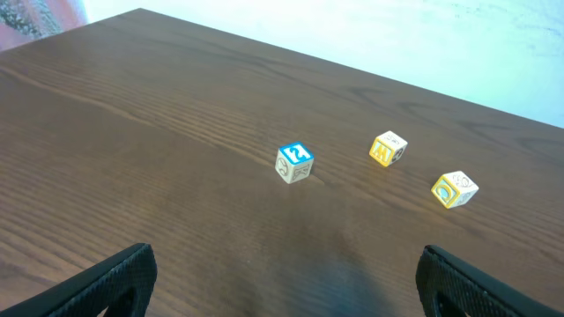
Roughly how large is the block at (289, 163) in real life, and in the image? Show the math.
Physical span ≈ 4.3 cm
Opposite edges: (276, 168), (313, 156)
Span in pixels = √((313 - 276)² + (168 - 156)²) = 39 px
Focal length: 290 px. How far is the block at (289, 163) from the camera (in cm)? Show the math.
Distance from the camera = focal length × physical span / span in pixels = 290 × 4.3 / 39 = 32.0 cm
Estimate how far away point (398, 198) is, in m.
0.329
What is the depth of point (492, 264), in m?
0.282
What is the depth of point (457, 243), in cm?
29.4
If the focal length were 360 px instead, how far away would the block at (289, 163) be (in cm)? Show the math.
Distance from the camera = focal length × physical span / span in pixels = 360 × 4.3 / 39 = 39.7 cm
